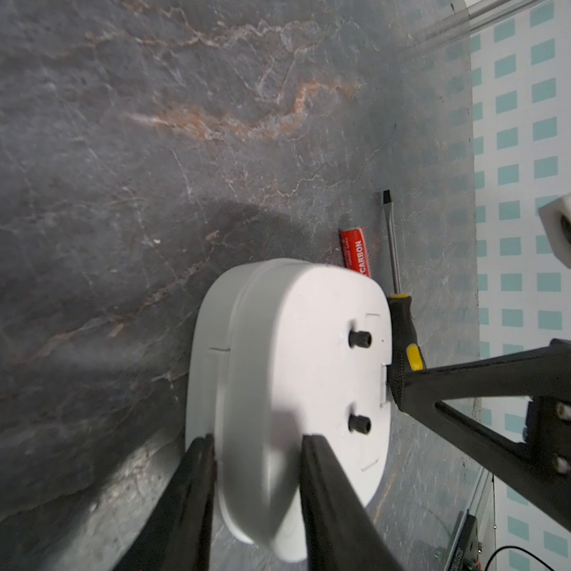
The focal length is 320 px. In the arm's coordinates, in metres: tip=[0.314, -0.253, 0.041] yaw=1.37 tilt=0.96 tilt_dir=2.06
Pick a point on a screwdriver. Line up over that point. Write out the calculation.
Screwdriver: pixel (405, 346)
Going straight down, the gripper lands at: (252, 457)
Offset right in the image ~ 0.175 m
Offset up in the image ~ 0.014 m
Image right, in the arm's axes = (cos(yaw), sin(yaw)) = (cos(1.37), sin(1.37)) = (0.199, 0.980)
Image up, in the arm's axes = (-sin(yaw), cos(yaw)) = (-0.980, 0.199)
Move = offset right * image right + offset up * image up = 0.175 * (0.199, 0.980) + 0.014 * (-0.980, 0.199) = (0.021, 0.174) m
Goal = tip + move = (0.314, -0.253) + (0.021, 0.174) = (0.335, -0.079) m
Length of the move = sqrt(0.021**2 + 0.174**2) = 0.175 m
Lined up already (within 0.02 m)? 0.175 >= 0.02, so no
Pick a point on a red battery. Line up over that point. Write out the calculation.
Red battery: pixel (351, 236)
Going straight down, the gripper lands at: (252, 457)
Offset right in the image ~ 0.104 m
Offset up in the image ~ 0.080 m
Image right, in the arm's axes = (cos(yaw), sin(yaw)) = (cos(1.37), sin(1.37)) = (0.199, 0.980)
Image up, in the arm's axes = (-sin(yaw), cos(yaw)) = (-0.980, 0.199)
Move = offset right * image right + offset up * image up = 0.104 * (0.199, 0.980) + 0.080 * (-0.980, 0.199) = (-0.058, 0.118) m
Goal = tip + move = (0.314, -0.253) + (-0.058, 0.118) = (0.256, -0.135) m
Length of the move = sqrt((-0.058)**2 + 0.118**2) = 0.131 m
Lined up already (within 0.02 m)? 0.131 >= 0.02, so no
